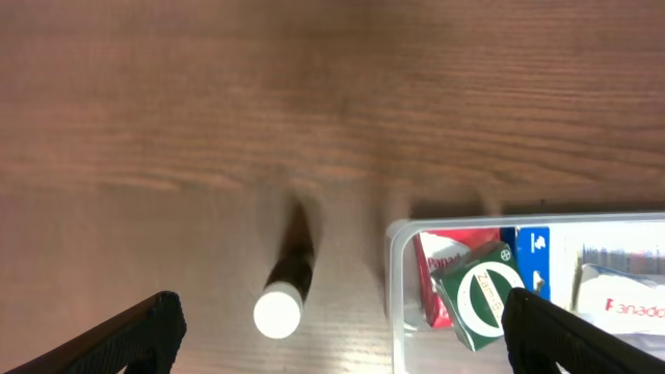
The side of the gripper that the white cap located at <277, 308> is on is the left.
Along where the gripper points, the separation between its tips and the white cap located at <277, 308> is 3.3 in.
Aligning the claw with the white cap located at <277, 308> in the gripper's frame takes 1.4 in left and 3.4 in down.
